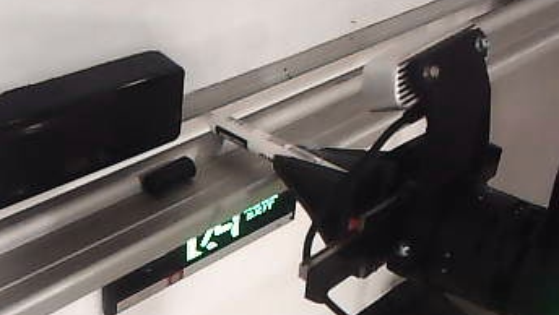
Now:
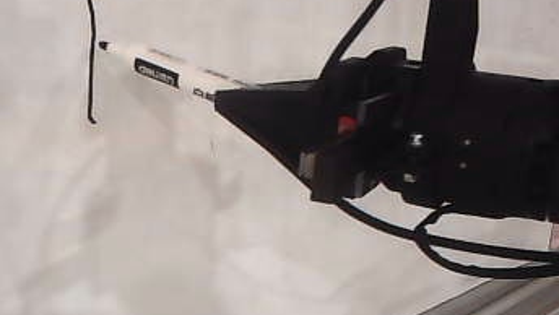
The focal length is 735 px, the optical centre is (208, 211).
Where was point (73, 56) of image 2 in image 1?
out of view
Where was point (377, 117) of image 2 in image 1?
moved
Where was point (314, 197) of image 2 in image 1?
moved
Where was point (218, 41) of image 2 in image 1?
out of view
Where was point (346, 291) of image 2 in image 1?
out of view
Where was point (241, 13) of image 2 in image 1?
out of view
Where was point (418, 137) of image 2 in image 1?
moved
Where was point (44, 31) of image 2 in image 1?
out of view
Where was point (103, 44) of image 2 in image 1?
out of view
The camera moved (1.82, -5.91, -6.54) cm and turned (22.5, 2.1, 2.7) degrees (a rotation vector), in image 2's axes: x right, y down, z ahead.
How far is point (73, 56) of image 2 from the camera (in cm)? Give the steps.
Same point in image 1: out of view, so can't triangulate
Depth by eye ≈ 40.3 cm
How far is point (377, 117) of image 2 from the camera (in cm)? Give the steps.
Same point in image 1: it moved, so can't triangulate
Depth by eye ≈ 29.8 cm
